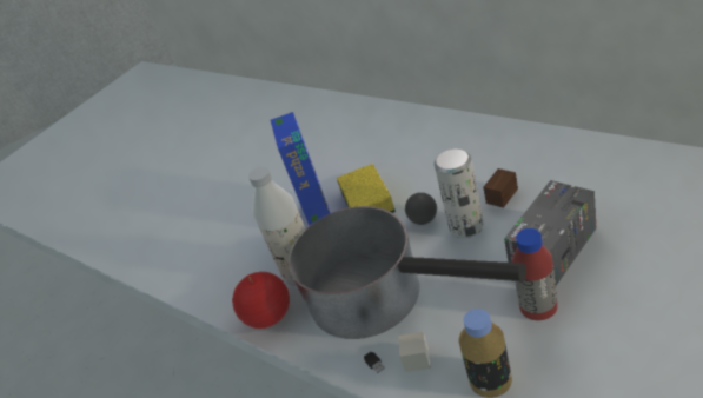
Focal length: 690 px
Q1. How much farther from the viewer is point (353, 187) than the bottle at pixel (484, 355)?
a. 37.4 cm
b. 77.1 cm
A1. a

Q2. How much farther from the viewer is point (325, 165) than the pot at pixel (362, 259)?
a. 22.4 cm
b. 15.9 cm
A2. a

Q3. How much farther from the viewer is point (179, 70) than point (501, 291)?
a. 177.0 cm
b. 83.7 cm
A3. b

Q4. Please estimate how far the pot at pixel (362, 259) lies from point (325, 165).
a. 17.4 cm
b. 28.0 cm
A4. b

